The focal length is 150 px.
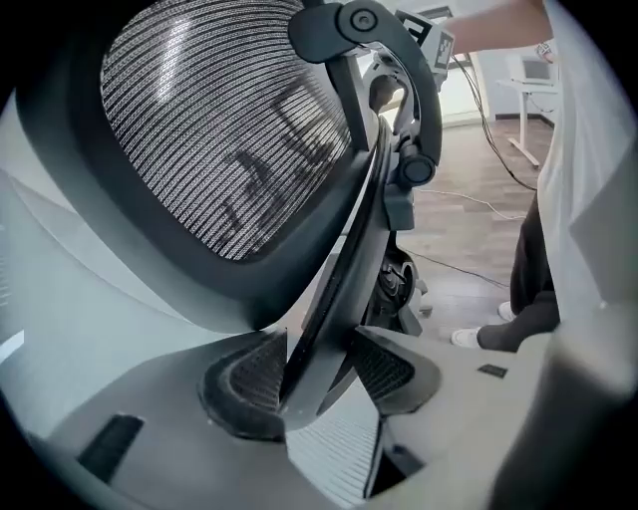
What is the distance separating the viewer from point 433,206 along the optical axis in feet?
3.88

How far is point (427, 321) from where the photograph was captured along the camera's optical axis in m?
0.82

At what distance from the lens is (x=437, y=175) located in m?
1.30

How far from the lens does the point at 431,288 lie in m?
0.91

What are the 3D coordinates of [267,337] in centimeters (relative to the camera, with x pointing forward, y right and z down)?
(7.5, -2.9, 4.6)

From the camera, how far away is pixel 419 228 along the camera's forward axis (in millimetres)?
1178

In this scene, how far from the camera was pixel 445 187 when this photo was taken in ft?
3.89

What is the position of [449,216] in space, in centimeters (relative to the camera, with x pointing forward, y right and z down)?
(105.0, 112.4, -32.7)

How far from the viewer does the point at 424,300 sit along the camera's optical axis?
89.8 cm

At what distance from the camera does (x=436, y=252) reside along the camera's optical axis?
1.00m

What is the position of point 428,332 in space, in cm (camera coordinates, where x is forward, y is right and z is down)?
(78.4, 70.0, 50.5)

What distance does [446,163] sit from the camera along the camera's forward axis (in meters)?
1.29

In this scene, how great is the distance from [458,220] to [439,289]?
63.5cm
